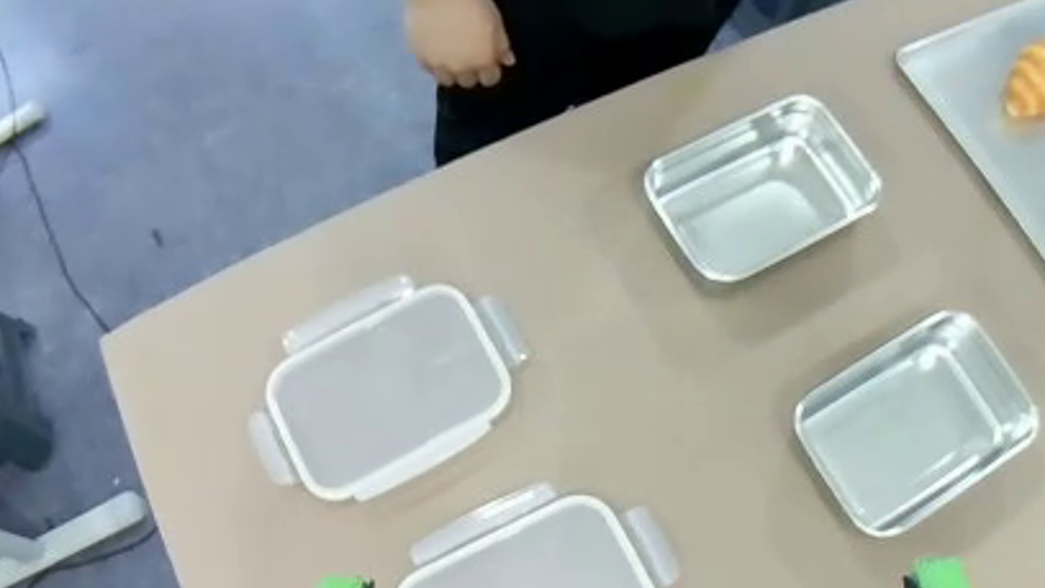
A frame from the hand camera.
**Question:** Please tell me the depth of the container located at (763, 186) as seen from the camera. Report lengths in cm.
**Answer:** 83.1

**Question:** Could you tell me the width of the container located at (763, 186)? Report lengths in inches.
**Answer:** 5.0

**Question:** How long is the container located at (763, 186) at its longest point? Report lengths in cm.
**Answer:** 18.2

